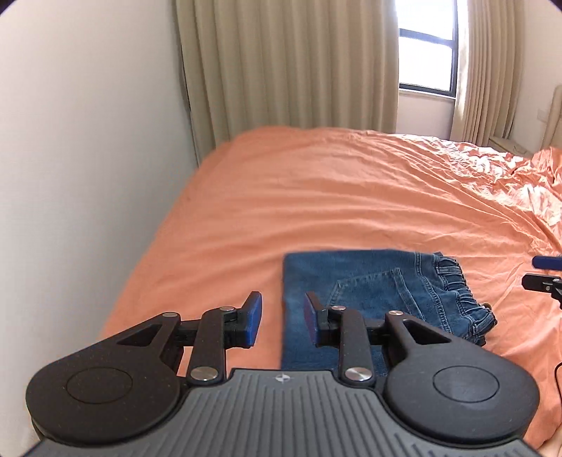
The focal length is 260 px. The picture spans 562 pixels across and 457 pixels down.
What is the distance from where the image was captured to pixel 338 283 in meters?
0.428

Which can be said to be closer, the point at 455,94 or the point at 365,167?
the point at 365,167

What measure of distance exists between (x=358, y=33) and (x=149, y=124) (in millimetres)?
1406

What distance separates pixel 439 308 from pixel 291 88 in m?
1.676

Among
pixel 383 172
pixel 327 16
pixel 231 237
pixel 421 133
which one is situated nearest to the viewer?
pixel 231 237

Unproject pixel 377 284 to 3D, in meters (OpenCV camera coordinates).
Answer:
(0.151, 0.084, 0.415)

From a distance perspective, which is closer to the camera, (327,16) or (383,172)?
(383,172)

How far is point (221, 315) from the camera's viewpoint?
0.313ft

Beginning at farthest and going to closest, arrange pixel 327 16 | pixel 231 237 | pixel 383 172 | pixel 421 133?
pixel 421 133
pixel 327 16
pixel 383 172
pixel 231 237

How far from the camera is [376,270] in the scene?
0.440m

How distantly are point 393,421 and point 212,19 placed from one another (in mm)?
2024

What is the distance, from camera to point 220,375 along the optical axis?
0.197 feet

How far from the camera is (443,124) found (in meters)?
1.708

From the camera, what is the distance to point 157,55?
114.9 centimetres

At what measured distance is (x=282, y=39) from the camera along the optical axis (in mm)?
1384

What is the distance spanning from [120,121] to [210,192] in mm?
718

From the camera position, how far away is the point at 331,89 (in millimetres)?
1574

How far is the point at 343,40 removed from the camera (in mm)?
1332

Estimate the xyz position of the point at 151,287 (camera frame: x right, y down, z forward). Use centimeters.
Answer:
(-26.5, 10.3, 46.0)

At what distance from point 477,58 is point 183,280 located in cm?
225.7

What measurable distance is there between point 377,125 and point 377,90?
0.257 meters

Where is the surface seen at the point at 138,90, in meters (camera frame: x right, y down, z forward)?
(-0.769, -0.748, 1.053)

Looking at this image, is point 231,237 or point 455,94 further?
point 455,94
